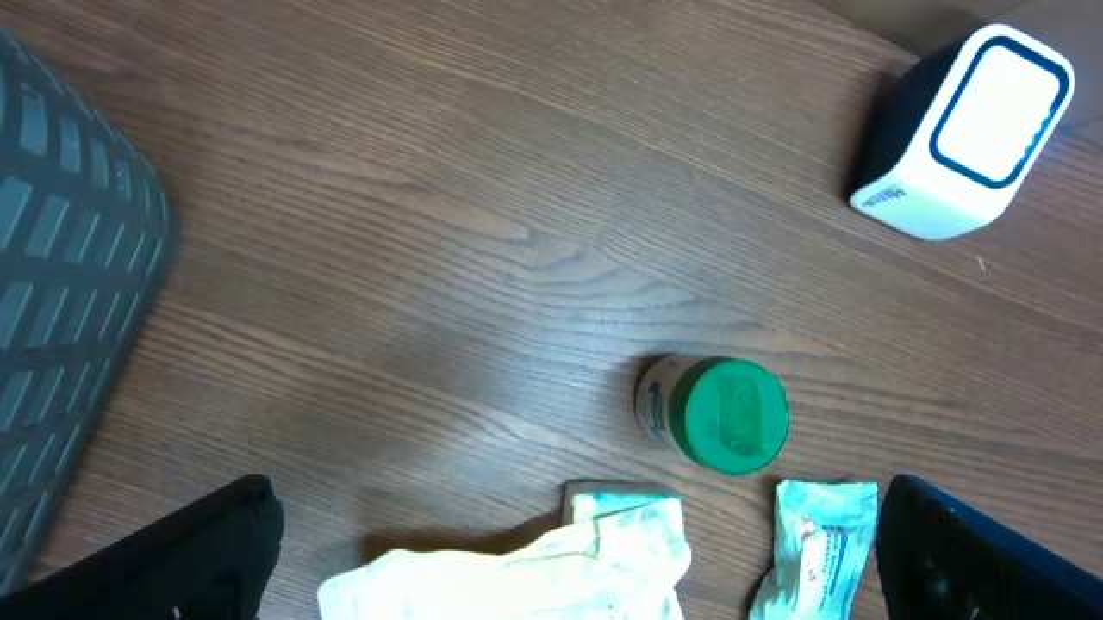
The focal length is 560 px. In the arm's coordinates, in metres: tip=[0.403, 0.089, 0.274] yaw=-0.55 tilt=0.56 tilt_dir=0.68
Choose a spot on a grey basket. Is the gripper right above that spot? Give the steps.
Grey basket: pixel (87, 214)
Where the gripper would land: (464, 391)
Error right in the image ≈ -0.158 m
Error up in the image ≈ 0.080 m
Image right, in the arm's axes = (cos(yaw), sin(yaw)) = (cos(-0.55), sin(-0.55)) = (0.853, -0.523)
Image up, in the arm's axes = (-sin(yaw), cos(yaw)) = (0.523, 0.853)
Move = error right × image right + error up × image up = -0.158 × (0.853, -0.523) + 0.080 × (0.523, 0.853) = (-0.093, 0.151) m
Goal = tip + move = (0.403, 0.089) + (-0.093, 0.151) = (0.310, 0.240) m
Length of the move = √((-0.093)² + 0.151²) = 0.177 m
Lined up (within 0.02 m)? 0.177 ≥ 0.02, so no
